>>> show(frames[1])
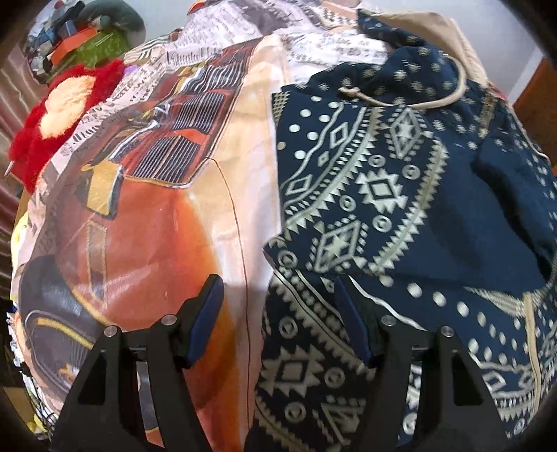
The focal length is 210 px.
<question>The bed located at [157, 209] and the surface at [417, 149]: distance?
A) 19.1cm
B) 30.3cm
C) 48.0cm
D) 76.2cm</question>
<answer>A</answer>
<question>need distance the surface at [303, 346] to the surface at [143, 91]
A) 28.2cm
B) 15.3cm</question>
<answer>A</answer>
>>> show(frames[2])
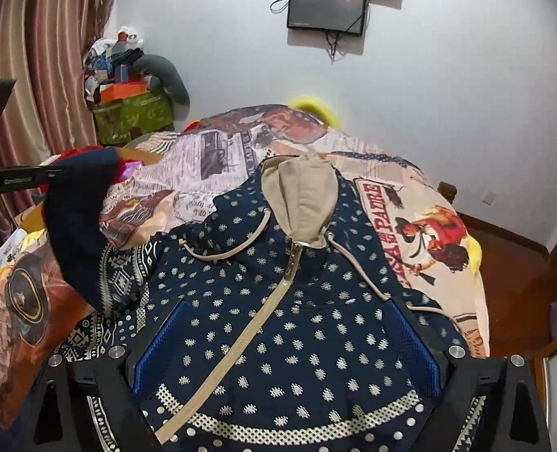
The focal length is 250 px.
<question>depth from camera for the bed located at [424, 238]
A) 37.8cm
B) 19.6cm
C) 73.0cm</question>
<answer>A</answer>
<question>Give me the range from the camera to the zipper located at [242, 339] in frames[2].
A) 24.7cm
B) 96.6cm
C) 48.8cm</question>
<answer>A</answer>
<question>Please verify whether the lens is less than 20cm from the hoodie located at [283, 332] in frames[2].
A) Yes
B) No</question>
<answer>B</answer>
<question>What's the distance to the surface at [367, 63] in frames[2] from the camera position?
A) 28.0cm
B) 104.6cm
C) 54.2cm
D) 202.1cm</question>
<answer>B</answer>
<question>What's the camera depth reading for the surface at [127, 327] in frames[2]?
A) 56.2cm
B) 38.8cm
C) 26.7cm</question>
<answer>C</answer>
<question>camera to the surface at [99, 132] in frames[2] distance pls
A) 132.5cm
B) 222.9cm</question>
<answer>A</answer>
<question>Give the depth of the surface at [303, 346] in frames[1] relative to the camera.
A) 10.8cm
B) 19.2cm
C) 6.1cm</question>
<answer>A</answer>
